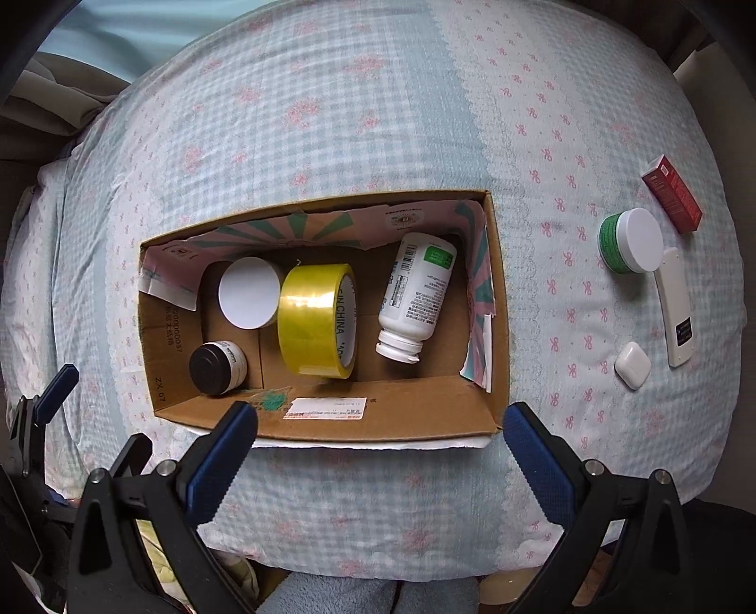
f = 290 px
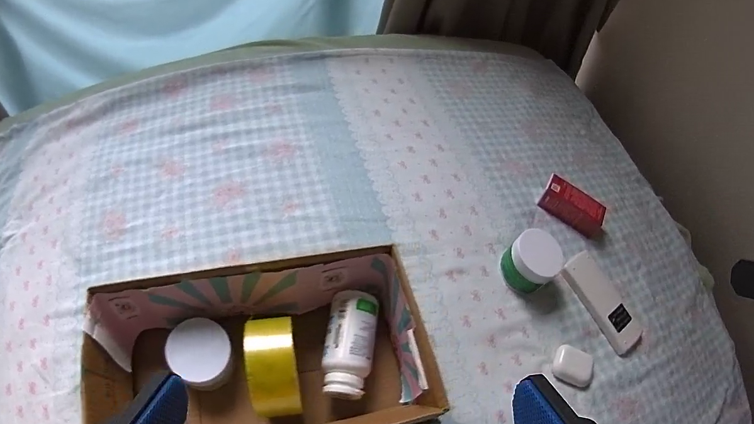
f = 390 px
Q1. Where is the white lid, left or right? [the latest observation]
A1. Right

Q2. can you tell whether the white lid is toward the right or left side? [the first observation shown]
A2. Left

